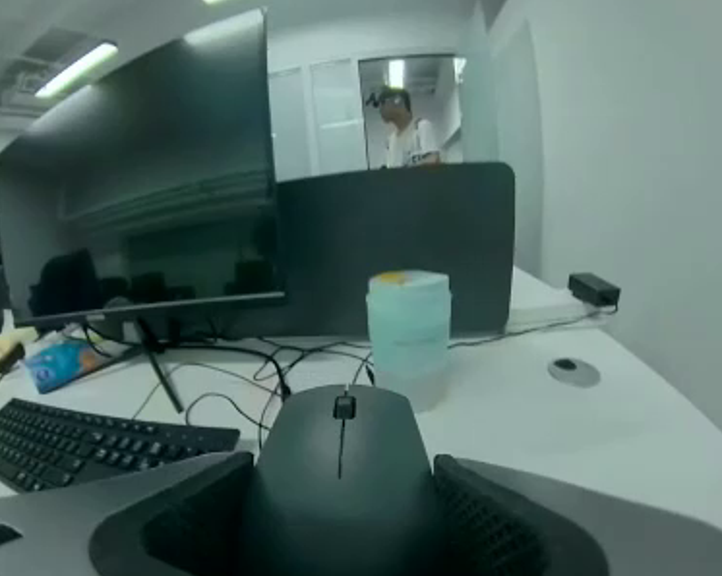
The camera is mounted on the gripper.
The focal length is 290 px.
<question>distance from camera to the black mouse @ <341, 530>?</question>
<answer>The black mouse @ <341, 530> sits 6.8 cm from the camera.</answer>
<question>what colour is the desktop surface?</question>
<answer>the desktop is white.</answer>
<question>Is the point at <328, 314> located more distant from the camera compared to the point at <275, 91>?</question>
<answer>No.</answer>
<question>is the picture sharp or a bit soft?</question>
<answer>a bit soft and blurry</answer>
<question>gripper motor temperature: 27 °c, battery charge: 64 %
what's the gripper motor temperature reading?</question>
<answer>27 °c</answer>
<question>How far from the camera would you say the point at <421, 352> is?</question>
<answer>The camera is separated from the point at <421, 352> by 27.7 cm.</answer>
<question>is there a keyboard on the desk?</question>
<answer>yes, there's a keyboard on the left side of the desk.</answer>
